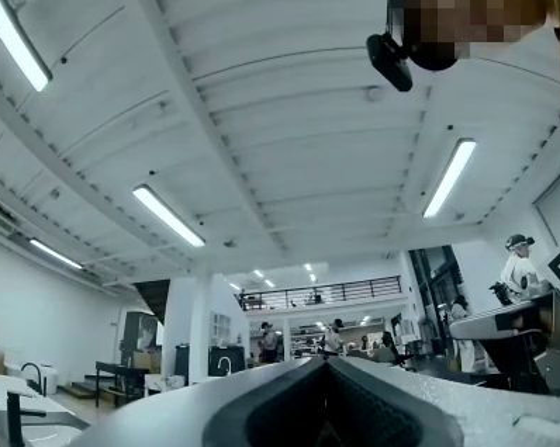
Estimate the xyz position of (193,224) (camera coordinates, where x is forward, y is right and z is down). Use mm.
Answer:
(3253, -1320, -3)

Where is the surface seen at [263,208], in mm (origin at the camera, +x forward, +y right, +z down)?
(2947, -223, -202)

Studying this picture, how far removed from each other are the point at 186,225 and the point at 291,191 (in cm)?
138.9

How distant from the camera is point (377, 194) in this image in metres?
2.626

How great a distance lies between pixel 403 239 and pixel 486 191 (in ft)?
5.463

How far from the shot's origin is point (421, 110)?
5.206 ft

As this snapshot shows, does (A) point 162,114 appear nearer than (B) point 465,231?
Yes

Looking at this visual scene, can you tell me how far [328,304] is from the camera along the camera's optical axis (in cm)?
434.9

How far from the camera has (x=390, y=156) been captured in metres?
2.088

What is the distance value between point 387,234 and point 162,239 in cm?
397.4

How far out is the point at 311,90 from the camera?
160.9cm

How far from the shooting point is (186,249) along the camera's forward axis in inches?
155.06

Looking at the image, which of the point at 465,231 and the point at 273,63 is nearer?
the point at 273,63

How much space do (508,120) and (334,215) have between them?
2.560m

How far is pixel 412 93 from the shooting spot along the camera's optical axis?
148.0 cm

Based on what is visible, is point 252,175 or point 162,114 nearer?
point 162,114

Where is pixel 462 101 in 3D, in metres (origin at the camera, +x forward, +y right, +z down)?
(1.411, 1.616, -1.222)

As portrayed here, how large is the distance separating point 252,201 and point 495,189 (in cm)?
366.3

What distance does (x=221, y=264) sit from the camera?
4137 mm

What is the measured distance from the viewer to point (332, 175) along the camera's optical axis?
7.829ft

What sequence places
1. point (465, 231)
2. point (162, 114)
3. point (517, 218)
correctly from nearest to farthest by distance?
point (162, 114) < point (517, 218) < point (465, 231)

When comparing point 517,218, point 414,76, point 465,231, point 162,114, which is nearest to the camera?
point 414,76

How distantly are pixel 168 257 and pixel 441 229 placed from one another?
5.114 m
